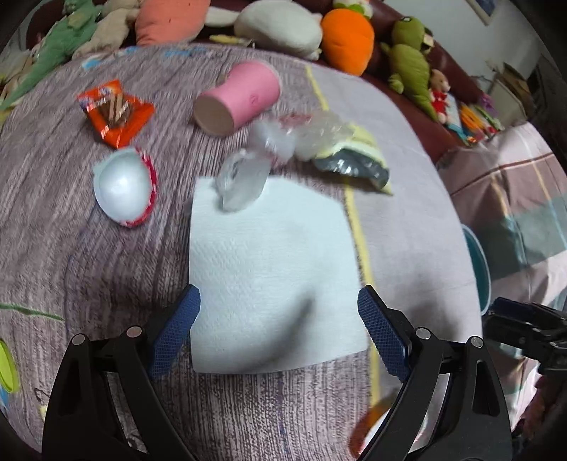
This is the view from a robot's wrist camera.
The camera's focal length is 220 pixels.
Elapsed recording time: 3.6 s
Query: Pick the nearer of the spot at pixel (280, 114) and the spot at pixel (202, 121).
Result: The spot at pixel (202, 121).
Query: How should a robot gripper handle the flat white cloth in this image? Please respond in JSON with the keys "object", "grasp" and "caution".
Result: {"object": "white cloth", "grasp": "Pinch one edge or corner between the fingertips and lift slowly.", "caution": "Avoid dragging the translucent item that rests at its upper edge."}
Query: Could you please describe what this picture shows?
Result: A black two-fingered gripper is positioned over a patterned fabric surface on which a white cloth and several small items lie, with a row of stuffed toys in the background.
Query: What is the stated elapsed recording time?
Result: The elapsed recording time is 3.6 seconds.
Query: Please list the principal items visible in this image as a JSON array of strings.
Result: ["white cloth", "pink cylindrical object", "round white object with a red edge", "orange packet", "crumpled translucent plastic", "yellow and black packaging", "stuffed toys", "patterned bedding", "black gripper fingers"]
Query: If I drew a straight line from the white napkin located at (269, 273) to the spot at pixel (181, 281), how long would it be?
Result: 6.1 centimeters.
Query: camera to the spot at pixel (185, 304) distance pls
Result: 9.1 centimeters.
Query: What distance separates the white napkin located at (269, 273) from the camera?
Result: 13.2 centimeters.
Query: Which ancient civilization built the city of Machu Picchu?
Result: The Inca civilization
